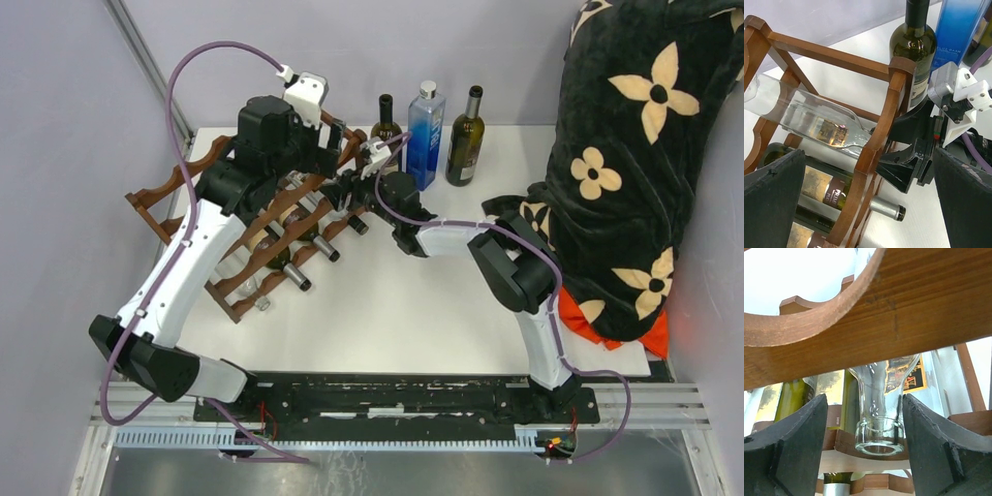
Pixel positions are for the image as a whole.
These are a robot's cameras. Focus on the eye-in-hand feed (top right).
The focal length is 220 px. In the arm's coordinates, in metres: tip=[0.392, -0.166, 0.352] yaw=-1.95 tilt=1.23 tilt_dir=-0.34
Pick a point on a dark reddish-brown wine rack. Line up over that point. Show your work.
Dark reddish-brown wine rack: at (876, 150)
Going straight down, the gripper lands at: (889, 188)
Gap right in the image ≈ -0.002 m
Gap up in the image ≈ 0.021 m
Image right, in the arm's axes = (cos(yaw), sin(yaw)) = (cos(-1.95), sin(-1.95)) = (-0.370, -0.929)
Image up, in the arm's axes = (-sin(yaw), cos(yaw)) = (0.929, -0.370)
Move = gap right * image right + gap up * image up = -0.002 * (-0.370, -0.929) + 0.021 * (0.929, -0.370) = (0.020, -0.006) m
New position = tip + move = (0.392, -0.166) + (0.020, -0.006) = (0.412, -0.172) m
Distance to move = sqrt(0.020^2 + (-0.006)^2) = 0.021 m
Lined up before the move (within 0.02 m)? 0.021 >= 0.02, so no
